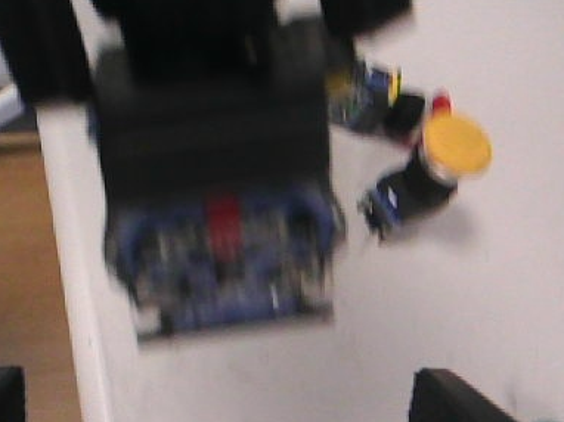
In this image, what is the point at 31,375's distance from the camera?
103.8 cm

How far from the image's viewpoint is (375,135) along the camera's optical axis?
481mm

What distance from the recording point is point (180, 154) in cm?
13.0

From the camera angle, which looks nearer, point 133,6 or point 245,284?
point 133,6

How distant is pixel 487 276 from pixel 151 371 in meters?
0.23

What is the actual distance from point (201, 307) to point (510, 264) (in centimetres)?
35.7

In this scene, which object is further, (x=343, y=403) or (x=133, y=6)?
(x=343, y=403)

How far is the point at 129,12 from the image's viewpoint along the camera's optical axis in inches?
4.96

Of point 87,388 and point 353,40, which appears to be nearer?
point 353,40

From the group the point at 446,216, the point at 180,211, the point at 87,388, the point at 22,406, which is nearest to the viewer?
the point at 22,406

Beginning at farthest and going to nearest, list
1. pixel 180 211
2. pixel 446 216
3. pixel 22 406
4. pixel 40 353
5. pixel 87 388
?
pixel 40 353 → pixel 446 216 → pixel 87 388 → pixel 180 211 → pixel 22 406

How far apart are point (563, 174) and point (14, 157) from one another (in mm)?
913

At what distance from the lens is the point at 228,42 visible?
0.432 ft

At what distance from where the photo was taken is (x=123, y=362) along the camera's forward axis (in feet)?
1.13

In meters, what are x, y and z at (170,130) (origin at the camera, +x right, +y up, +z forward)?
(-0.020, 0.014, 0.129)

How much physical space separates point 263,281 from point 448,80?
0.42m

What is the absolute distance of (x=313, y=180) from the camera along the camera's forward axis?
0.14 metres

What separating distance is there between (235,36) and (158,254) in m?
0.04

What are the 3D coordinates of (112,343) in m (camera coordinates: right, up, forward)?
(-0.083, -0.065, 0.349)

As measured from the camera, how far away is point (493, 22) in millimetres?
590

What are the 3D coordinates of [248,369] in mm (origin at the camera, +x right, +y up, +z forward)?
(-17, -81, 368)

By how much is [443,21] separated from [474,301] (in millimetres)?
232

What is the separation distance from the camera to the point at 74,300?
35.7 cm
